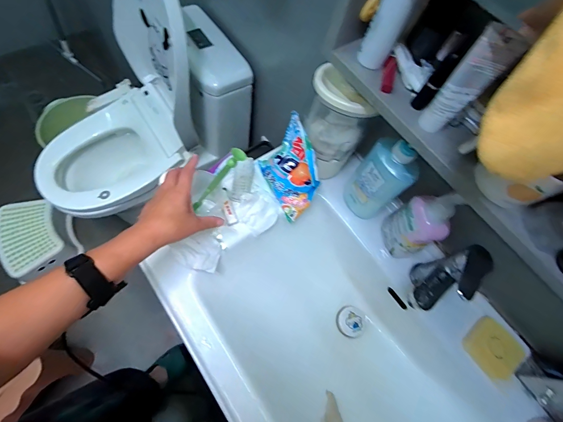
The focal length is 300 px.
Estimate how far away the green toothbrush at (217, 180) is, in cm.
52.9
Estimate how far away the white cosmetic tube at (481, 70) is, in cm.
32.3
